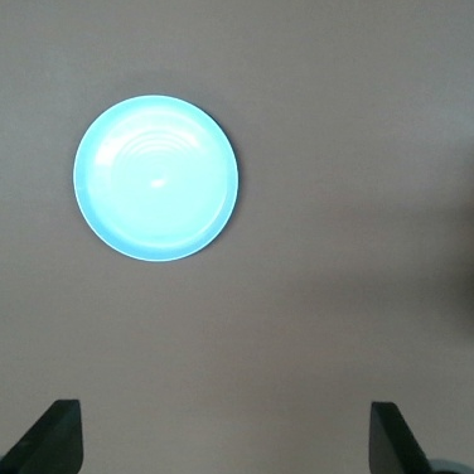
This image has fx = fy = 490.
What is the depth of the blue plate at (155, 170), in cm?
55.0
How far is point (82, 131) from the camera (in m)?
0.559
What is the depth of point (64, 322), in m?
0.594
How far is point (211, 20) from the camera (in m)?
0.539
